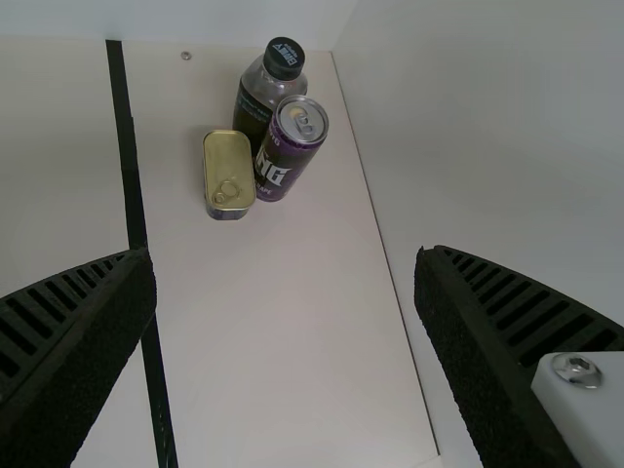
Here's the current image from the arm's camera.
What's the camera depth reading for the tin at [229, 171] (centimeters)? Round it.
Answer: 44 cm
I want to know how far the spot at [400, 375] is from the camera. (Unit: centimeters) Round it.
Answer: 49 cm
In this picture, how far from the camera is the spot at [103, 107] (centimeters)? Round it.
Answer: 47 cm
